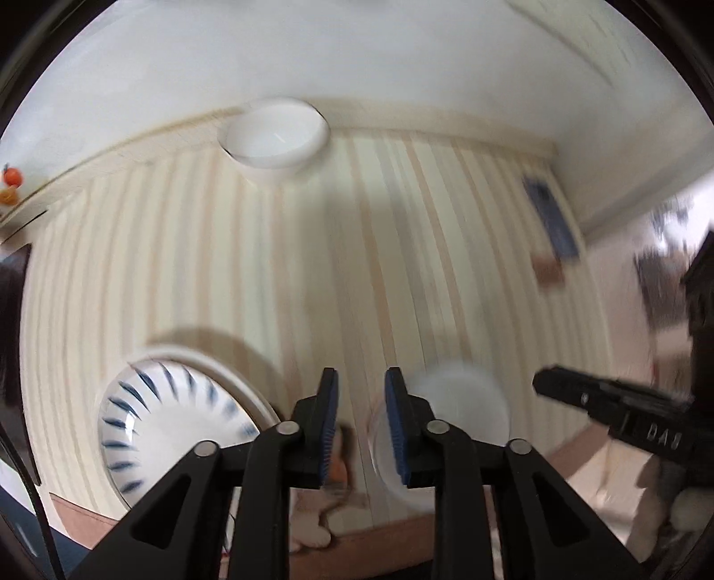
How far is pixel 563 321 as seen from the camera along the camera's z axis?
0.31 metres

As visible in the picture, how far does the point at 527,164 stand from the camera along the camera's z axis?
0.39 meters

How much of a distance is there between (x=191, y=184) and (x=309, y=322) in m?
0.23

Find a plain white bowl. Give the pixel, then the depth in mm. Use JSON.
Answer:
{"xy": [277, 134], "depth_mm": 296}

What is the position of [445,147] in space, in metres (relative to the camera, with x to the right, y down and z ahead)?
(0.136, -0.237, 0.351)

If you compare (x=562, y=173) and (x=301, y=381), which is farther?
(x=562, y=173)

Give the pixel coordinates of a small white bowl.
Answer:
(455, 411)

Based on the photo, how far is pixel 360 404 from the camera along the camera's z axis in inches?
9.84

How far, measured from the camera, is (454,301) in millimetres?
291

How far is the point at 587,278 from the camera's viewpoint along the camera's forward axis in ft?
1.13

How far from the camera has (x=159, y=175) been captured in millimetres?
270

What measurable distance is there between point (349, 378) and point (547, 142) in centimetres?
53.8

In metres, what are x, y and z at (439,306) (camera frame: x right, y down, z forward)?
(0.090, 0.003, 0.287)

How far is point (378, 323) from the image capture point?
0.892ft

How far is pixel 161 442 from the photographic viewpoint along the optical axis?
0.20 m

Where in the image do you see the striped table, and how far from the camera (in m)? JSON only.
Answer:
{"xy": [313, 250], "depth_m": 0.279}

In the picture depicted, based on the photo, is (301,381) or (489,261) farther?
(489,261)

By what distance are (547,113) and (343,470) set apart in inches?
22.88

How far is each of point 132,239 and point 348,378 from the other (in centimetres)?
30.7

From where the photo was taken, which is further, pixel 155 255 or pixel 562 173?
pixel 562 173
